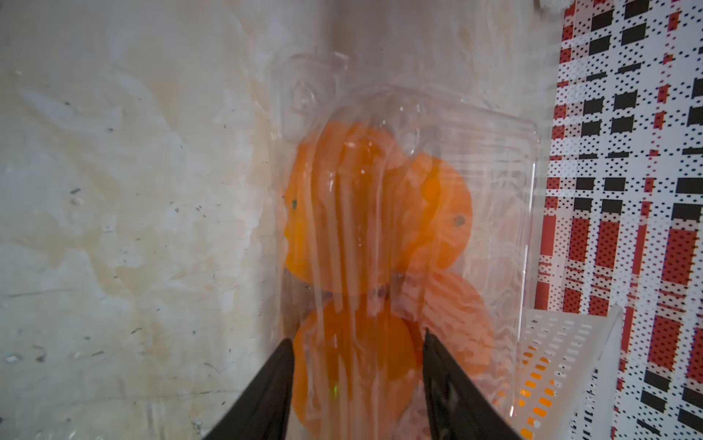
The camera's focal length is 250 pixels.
Along the direction of approach, how far does the white perforated plastic basket seen at (569, 343) lie ahead of the tips in centimeters? A rough figure will do. Number only. -> 9
teleop check: sideways distance from claw to the white perforated plastic basket seen at (569, 343) in centimeters? A rough figure will do. Number only. Positive means right. -> +20
